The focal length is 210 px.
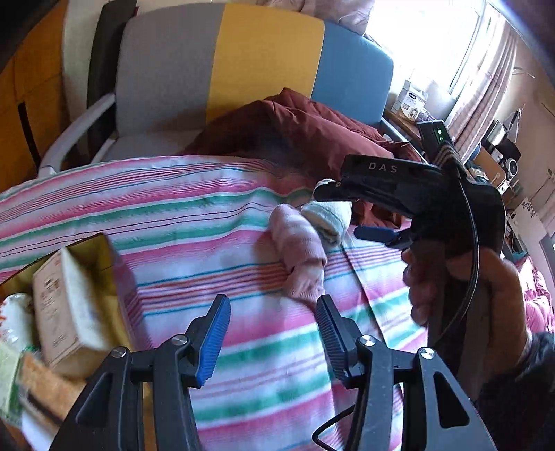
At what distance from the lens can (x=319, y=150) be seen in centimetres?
27.1

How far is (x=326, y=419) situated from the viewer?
0.479ft

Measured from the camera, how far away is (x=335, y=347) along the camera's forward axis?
81 millimetres

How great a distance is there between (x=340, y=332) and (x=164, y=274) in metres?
0.177

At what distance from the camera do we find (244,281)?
20.7cm

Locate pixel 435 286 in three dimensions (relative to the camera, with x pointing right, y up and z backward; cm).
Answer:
(11.0, -3.0, -11.2)

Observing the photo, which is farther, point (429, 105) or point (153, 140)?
point (429, 105)

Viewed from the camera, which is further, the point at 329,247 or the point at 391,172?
the point at 329,247

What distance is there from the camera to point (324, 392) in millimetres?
163

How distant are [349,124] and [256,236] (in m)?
0.549

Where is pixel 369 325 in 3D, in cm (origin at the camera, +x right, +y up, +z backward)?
(10.9, -9.5, -21.1)

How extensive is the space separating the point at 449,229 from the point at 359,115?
33.72 inches

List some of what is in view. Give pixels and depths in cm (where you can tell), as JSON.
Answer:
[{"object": "striped sheet", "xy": [173, 221], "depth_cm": 22.9}, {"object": "maroon jacket", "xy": [312, 132], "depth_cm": 27.5}, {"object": "cardboard box", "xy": [66, 304]}, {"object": "white sock", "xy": [327, 218], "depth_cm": 22.3}, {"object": "pink sock", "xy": [300, 256], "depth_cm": 20.2}, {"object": "yellow bin", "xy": [100, 253], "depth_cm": 14.6}]

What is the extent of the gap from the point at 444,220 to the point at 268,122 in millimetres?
271

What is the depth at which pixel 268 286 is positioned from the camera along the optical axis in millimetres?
210

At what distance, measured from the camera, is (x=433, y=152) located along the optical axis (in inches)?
4.62

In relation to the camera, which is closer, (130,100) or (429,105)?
(130,100)

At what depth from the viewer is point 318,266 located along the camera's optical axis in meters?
0.213
